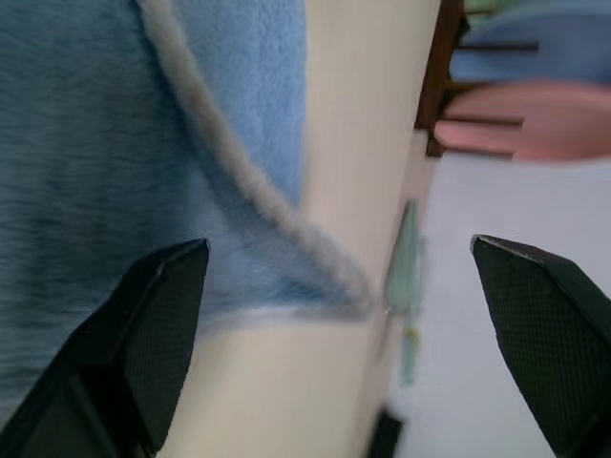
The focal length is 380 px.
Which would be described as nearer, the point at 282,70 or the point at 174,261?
the point at 174,261

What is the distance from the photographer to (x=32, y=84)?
0.071m

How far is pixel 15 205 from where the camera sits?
0.072m

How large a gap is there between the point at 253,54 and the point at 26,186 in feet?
0.291

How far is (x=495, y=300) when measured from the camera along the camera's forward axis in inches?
3.64

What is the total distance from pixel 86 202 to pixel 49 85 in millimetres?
25

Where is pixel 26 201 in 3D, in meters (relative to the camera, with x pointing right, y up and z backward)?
(-0.054, 0.005, -0.074)

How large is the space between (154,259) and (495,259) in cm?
7.9

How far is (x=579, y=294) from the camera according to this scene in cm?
6.7

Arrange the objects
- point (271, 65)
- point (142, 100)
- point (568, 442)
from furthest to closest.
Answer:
1. point (271, 65)
2. point (142, 100)
3. point (568, 442)

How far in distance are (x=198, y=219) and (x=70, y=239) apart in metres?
0.036

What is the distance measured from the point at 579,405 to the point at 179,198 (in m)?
0.099

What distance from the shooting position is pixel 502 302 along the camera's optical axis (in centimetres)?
8.9

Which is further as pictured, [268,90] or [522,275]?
[268,90]

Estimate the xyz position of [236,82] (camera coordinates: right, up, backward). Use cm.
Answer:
(-2.1, 4.9, -12.5)

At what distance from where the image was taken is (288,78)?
0.162m

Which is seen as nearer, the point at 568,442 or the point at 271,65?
the point at 568,442

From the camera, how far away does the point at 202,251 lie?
0.091 m

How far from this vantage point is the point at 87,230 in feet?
0.281

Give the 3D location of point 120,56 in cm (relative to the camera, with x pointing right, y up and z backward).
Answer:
(-4.0, 3.9, -8.3)

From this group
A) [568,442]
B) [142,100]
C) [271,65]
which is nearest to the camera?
[568,442]

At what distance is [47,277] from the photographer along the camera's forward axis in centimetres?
7.9

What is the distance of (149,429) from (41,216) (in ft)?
0.157
